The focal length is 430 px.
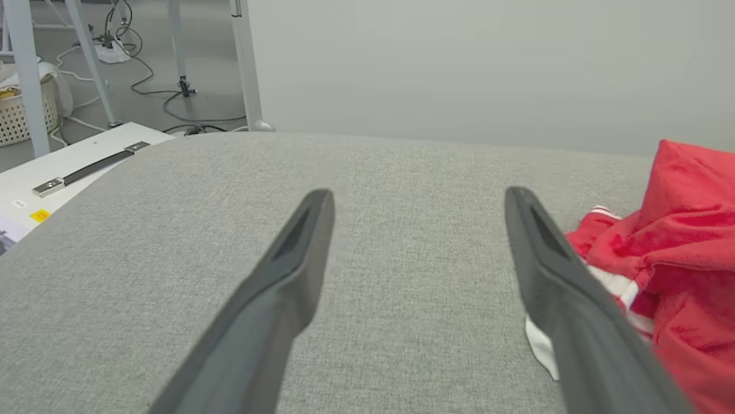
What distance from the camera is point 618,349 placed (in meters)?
0.066

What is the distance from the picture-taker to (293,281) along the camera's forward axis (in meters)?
0.084

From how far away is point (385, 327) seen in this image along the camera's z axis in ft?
0.800

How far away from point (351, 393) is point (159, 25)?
2208 mm

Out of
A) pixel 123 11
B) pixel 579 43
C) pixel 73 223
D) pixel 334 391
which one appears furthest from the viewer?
pixel 123 11

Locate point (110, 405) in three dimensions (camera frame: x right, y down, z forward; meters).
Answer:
(-0.121, 0.093, 0.216)

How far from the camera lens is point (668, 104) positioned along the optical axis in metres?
0.554

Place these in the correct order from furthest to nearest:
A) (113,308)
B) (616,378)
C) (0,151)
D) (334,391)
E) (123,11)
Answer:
(123,11) → (0,151) → (113,308) → (334,391) → (616,378)

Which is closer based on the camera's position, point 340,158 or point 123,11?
point 340,158

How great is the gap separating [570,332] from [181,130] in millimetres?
1181

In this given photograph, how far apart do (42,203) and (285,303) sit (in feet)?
2.371

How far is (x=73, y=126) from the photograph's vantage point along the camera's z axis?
1176mm

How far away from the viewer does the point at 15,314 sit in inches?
10.47

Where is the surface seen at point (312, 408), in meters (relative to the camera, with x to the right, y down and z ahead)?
(-0.025, 0.094, 0.211)

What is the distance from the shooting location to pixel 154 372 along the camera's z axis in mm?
229

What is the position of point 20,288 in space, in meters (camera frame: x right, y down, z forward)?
(-0.217, 0.051, 0.284)

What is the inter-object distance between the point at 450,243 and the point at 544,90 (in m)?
0.393

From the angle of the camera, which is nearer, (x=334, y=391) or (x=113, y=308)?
(x=334, y=391)

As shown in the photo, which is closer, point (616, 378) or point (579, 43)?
point (616, 378)

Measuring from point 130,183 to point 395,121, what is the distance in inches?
15.37

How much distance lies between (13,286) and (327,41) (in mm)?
465

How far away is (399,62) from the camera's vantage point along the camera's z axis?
1.980ft

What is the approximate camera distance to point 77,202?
0.370 m
